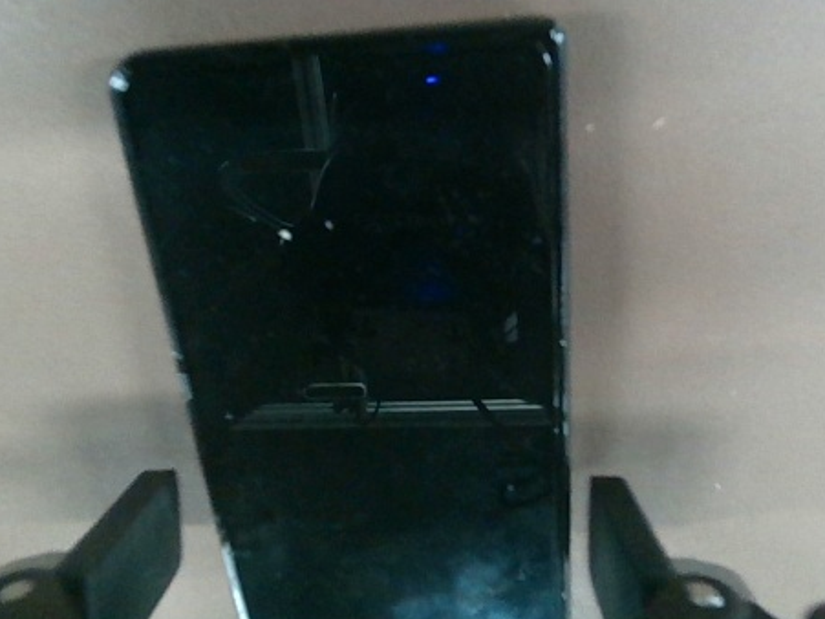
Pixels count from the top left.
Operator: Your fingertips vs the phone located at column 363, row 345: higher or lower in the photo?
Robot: Lower
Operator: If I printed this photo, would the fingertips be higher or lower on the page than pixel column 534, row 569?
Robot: Higher
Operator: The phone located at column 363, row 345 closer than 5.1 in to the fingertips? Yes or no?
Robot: Yes
